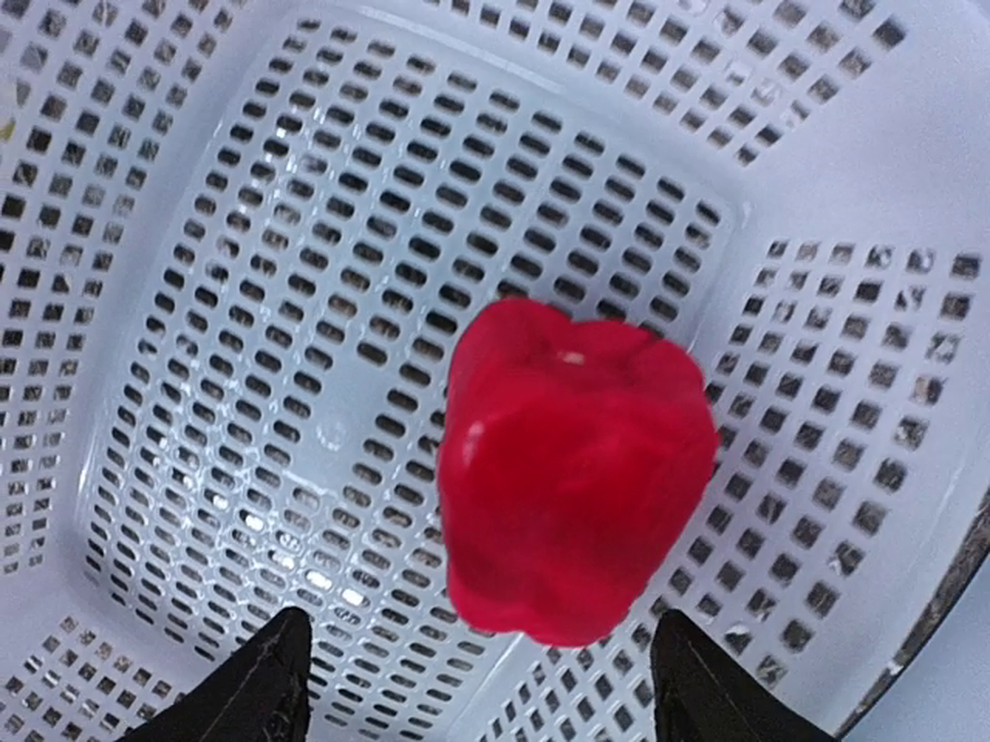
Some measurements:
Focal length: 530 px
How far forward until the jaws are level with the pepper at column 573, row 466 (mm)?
Roughly 24 mm.
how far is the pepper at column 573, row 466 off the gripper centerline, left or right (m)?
Approximately 0.018 m right.
